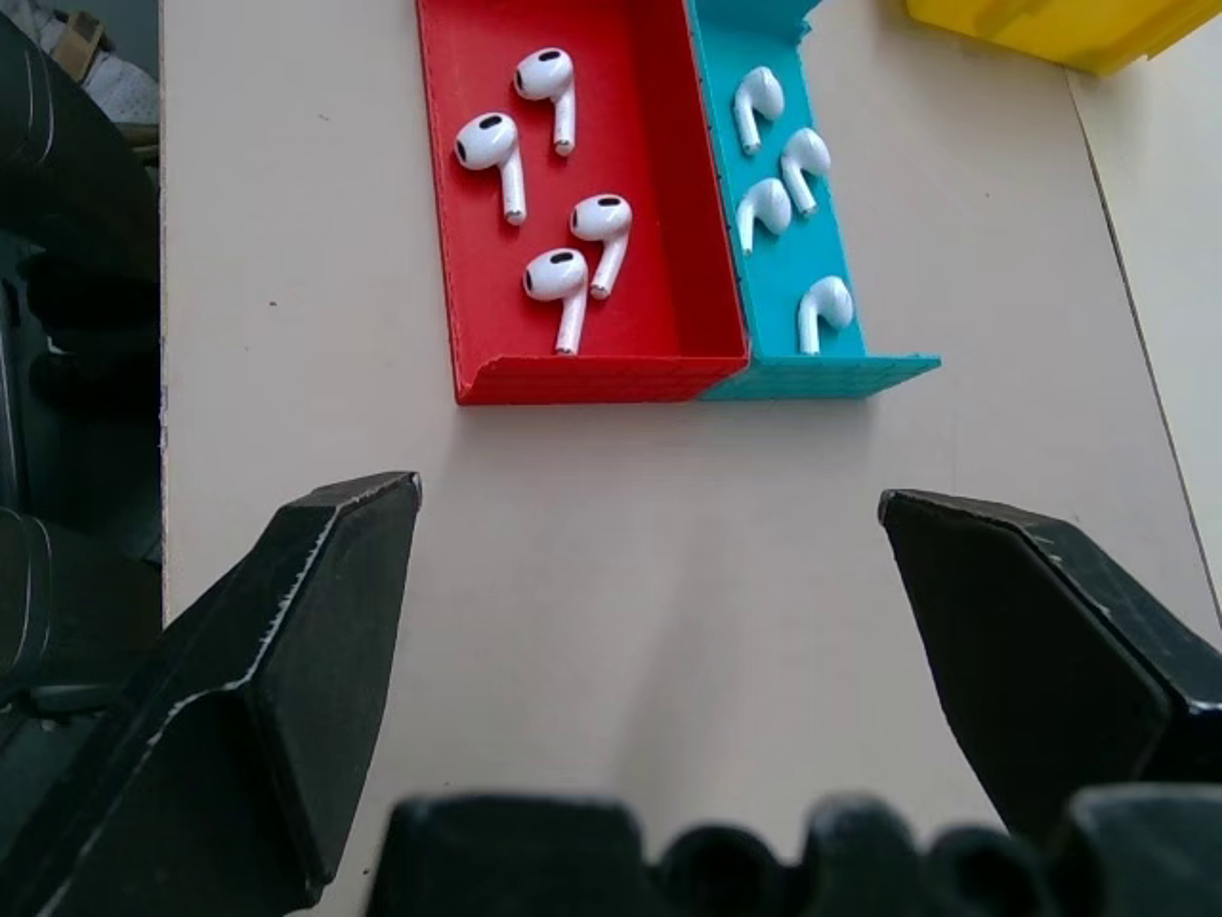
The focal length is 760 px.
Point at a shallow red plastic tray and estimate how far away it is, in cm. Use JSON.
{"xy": [669, 335], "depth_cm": 22.9}
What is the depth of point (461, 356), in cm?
20.3
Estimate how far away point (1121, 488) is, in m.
0.308
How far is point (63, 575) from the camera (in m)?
0.366
